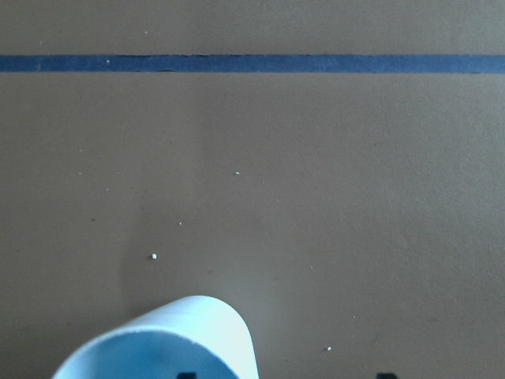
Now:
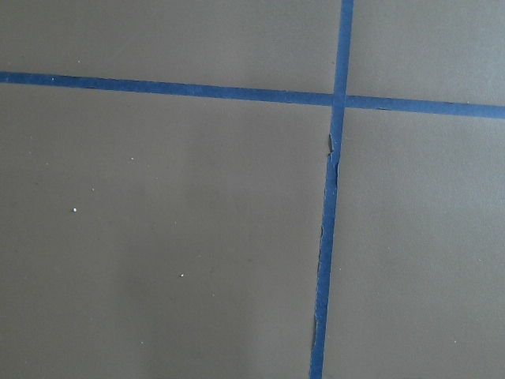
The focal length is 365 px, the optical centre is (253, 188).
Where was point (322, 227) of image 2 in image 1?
out of view
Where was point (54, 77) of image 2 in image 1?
[109, 59]
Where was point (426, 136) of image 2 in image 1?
out of view
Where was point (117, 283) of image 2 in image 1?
hidden
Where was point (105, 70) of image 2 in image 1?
[186, 43]
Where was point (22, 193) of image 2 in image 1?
[72, 235]
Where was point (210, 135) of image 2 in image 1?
[355, 130]
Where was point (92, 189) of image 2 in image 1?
[179, 223]
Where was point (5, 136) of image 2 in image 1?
[41, 152]
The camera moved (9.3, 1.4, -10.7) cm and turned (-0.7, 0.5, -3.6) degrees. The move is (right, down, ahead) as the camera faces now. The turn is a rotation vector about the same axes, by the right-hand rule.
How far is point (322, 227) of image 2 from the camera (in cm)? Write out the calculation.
In image 1: out of view, so can't triangulate
Depth by eye ≈ 30.3 cm
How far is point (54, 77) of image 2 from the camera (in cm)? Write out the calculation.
In image 1: (109, 59)
Lens distortion: small
Corrected for the turn = (109, 59) rotated by (0.7, -0.5, 3.6) degrees = (113, 45)
Parallax in x = 113 - 54 = 59 px
Pixels from centre = 113 - 253 = -140 px
Depth = (focal length · move right - pixels from centre · move ahead) / parallax = (365 · 9.3 - (-140) · (-10.7)) / 59 = (3394.5 - 1498) / 59 = 1896.5 / 59 = 32.1 cm
